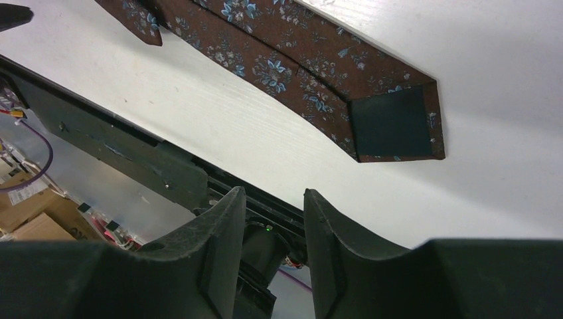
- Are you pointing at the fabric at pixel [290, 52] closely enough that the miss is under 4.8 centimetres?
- Yes
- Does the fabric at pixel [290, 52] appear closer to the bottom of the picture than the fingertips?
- No
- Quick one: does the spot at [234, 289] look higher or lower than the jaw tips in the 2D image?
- Lower
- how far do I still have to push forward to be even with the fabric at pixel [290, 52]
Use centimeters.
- Roughly 9.4 centimetres
